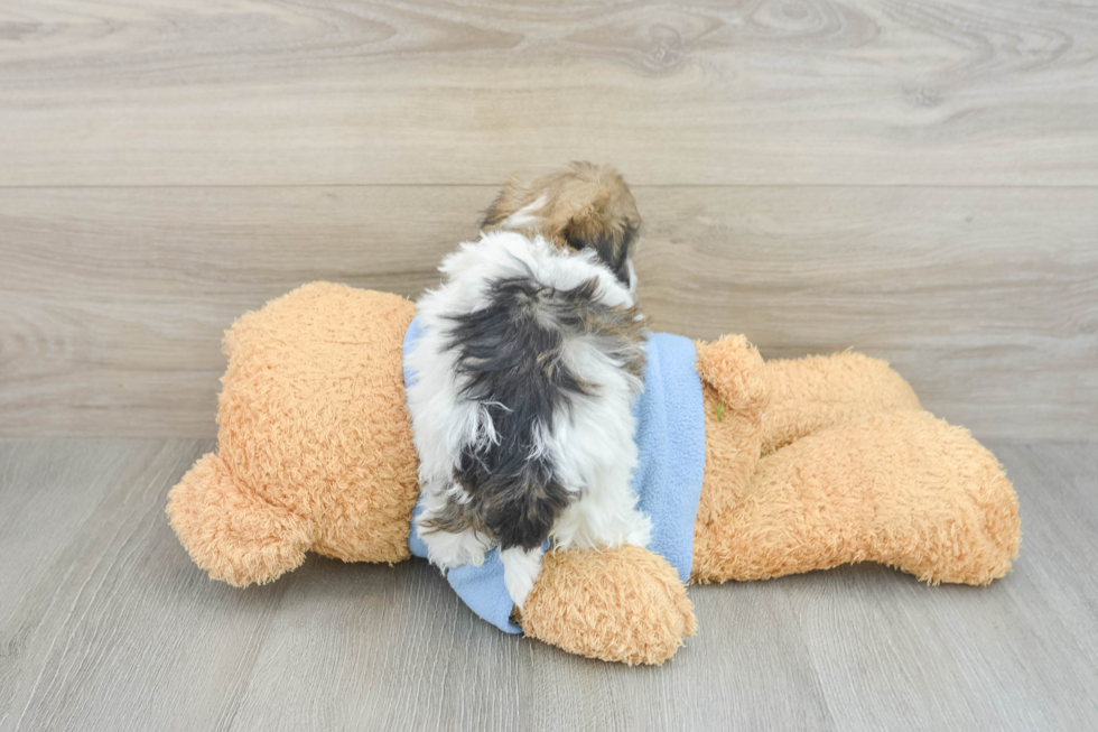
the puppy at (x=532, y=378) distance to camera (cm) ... 53.9
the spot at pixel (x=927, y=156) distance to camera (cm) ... 72.3
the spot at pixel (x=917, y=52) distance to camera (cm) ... 69.6
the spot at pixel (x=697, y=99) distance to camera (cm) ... 70.6
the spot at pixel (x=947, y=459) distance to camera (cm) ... 65.2
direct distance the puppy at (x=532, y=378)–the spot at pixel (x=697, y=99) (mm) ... 280
